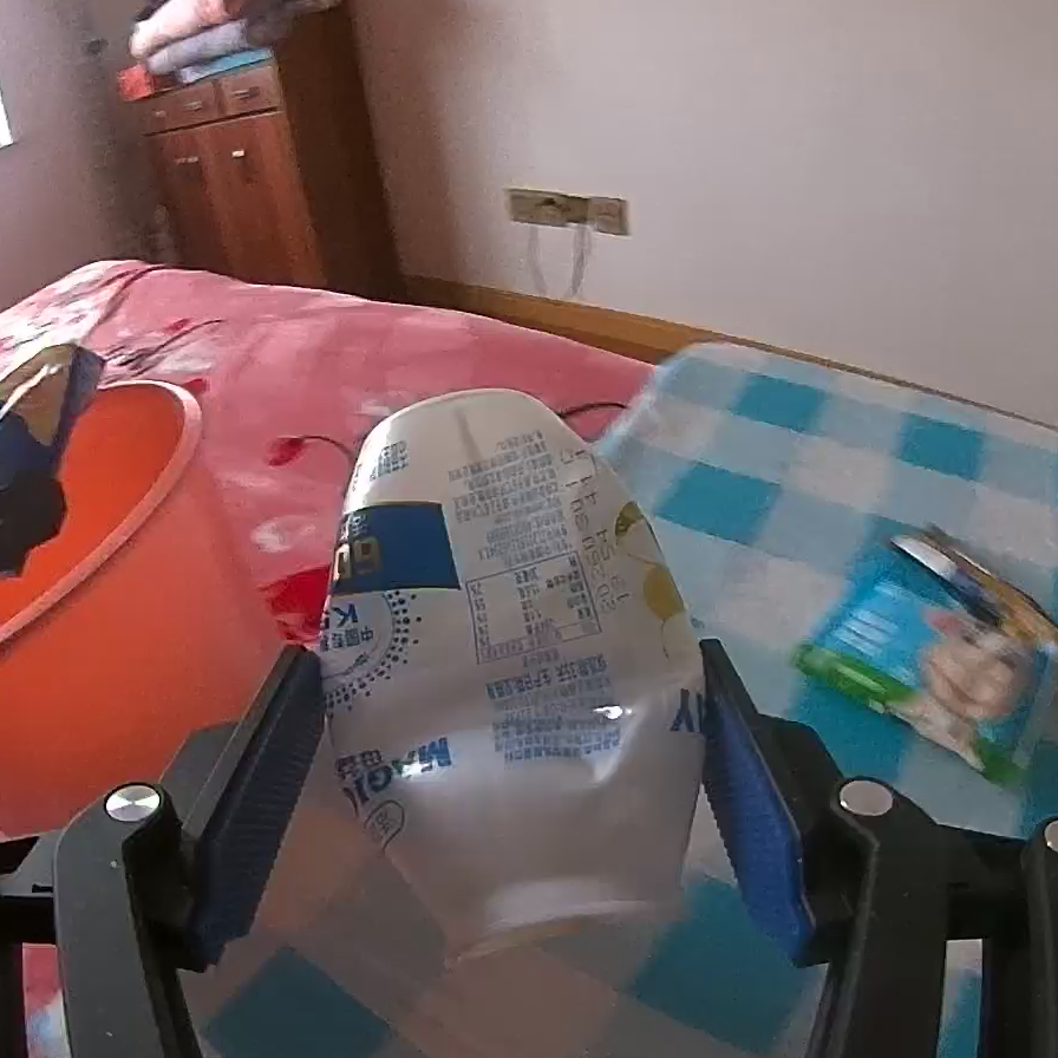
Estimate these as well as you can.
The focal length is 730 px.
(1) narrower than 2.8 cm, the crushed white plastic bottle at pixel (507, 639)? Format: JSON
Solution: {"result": false}
